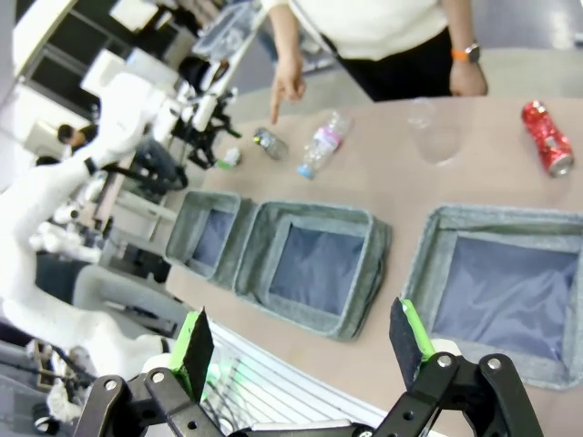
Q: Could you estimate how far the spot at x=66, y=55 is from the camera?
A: About 475.9 centimeters.
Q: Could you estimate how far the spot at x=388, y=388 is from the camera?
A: About 48.5 centimeters.
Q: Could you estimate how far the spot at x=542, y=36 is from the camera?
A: About 121.1 centimeters.
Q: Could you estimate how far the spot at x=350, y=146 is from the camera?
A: About 72.8 centimeters.
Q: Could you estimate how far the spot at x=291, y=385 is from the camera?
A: About 75.9 centimeters.
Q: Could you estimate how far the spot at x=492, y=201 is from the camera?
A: About 48.0 centimeters.
